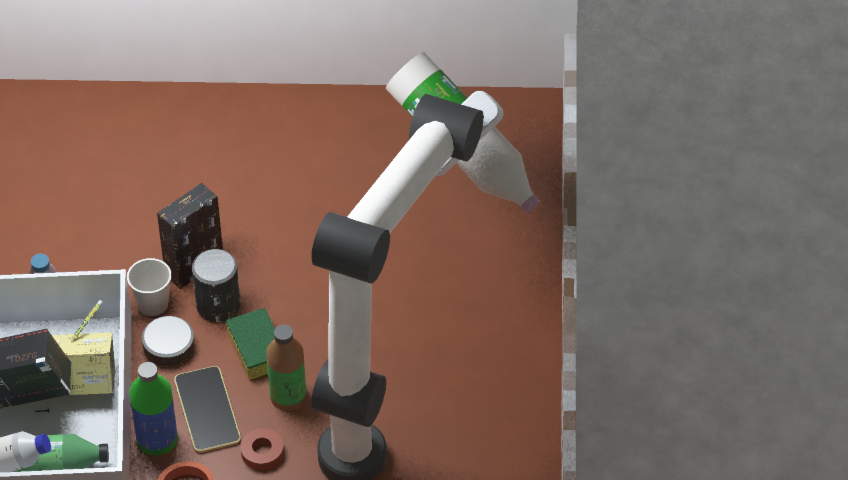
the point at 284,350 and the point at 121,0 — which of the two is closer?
the point at 284,350

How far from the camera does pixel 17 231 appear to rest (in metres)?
5.162

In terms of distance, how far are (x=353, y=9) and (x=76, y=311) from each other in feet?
2.343

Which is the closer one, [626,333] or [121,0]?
[121,0]

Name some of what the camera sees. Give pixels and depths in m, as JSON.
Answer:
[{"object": "box", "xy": [189, 231], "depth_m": 4.992}, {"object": "bottle", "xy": [22, 450], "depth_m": 4.720}]

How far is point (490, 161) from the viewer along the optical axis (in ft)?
16.110

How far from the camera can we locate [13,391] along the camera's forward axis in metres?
4.823

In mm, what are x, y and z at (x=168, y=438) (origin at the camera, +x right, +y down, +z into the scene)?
(-409, 318, 4845)

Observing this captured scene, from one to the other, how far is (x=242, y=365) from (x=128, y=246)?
1.075 feet

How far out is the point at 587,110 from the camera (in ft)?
20.917

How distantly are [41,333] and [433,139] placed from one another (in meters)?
0.710

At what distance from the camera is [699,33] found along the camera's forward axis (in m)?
6.510

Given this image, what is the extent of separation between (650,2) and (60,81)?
1.664 metres

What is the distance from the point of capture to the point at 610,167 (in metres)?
6.276

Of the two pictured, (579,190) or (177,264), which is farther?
(579,190)

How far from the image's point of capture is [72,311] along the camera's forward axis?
502.1cm

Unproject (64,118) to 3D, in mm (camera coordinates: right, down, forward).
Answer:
(-632, -214, 5322)

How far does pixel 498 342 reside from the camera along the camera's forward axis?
500.1 centimetres
